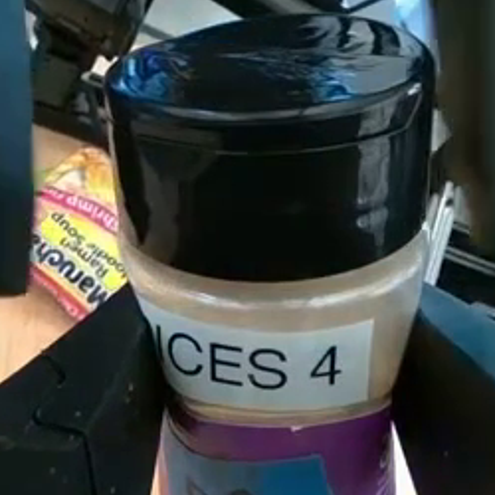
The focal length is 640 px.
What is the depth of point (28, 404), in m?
0.063
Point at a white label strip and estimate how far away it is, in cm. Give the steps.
Position in the image: (242, 369)
Edges: (158, 349), (368, 371)
Size in the image = sqrt((368 - 158)**2 + (371 - 349)**2) = 211 px
True size ~ 2.7 cm
Depth = focal length * true size / size in the image = 640 * 2.7 / 211 = 8.2 cm
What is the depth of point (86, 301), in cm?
41.1
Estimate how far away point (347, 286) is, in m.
0.076
